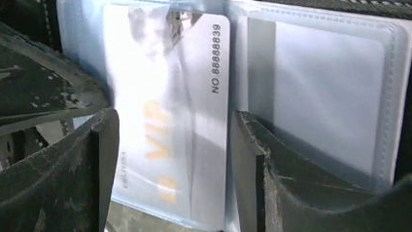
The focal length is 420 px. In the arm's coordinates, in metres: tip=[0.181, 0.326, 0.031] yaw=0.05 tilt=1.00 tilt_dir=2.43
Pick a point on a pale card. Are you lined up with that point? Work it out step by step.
Pale card: pixel (175, 109)
Going straight down, the gripper lands at: (198, 113)
Gap right in the image ≈ -0.010 m
Gap up in the image ≈ -0.001 m
Image right, in the arm's axes = (cos(yaw), sin(yaw)) = (cos(0.05), sin(0.05)) = (0.999, 0.050)
Image up, in the arm's axes = (-sin(yaw), cos(yaw)) = (-0.050, 0.999)
Move = gap right × image right + gap up × image up = -0.010 × (0.999, 0.050) + (-0.001) × (-0.050, 0.999) = (-0.010, -0.001) m
Target = tip + move = (0.181, 0.326) + (-0.010, -0.001) = (0.171, 0.325) m
Distance to move = √((-0.010)² + (-0.001)²) = 0.010 m
Lined up (within 0.02 m)? 0.010 < 0.02, so yes
